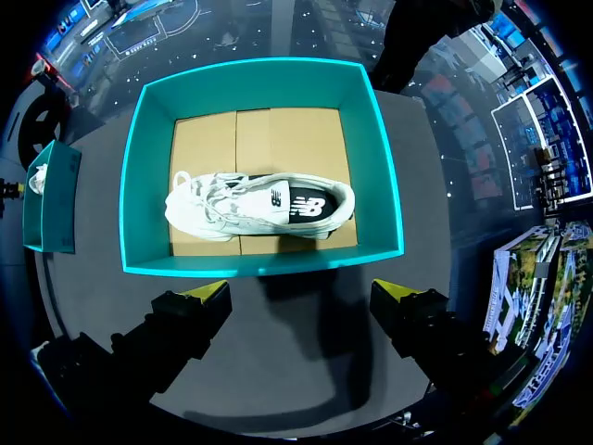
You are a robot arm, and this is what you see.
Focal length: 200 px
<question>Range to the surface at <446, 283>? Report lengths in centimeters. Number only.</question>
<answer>37.9</answer>
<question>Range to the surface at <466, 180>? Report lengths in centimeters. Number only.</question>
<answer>126.9</answer>
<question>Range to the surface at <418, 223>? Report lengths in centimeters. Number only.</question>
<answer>38.2</answer>
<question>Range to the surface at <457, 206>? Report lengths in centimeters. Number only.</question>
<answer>123.0</answer>
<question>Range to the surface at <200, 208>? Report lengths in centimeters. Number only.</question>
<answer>24.6</answer>
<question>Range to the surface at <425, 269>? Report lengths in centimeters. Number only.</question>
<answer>37.4</answer>
